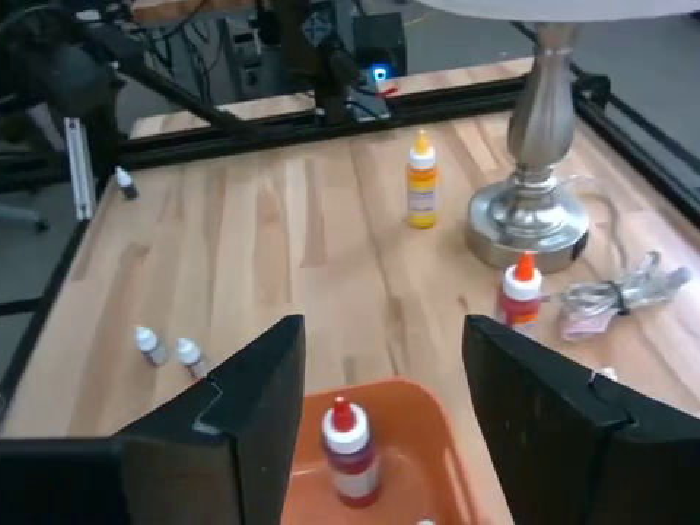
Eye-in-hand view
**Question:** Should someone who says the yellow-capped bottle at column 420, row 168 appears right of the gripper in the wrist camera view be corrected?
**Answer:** no

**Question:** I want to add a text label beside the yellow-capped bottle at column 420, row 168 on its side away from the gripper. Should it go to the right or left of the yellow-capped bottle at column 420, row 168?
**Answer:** right

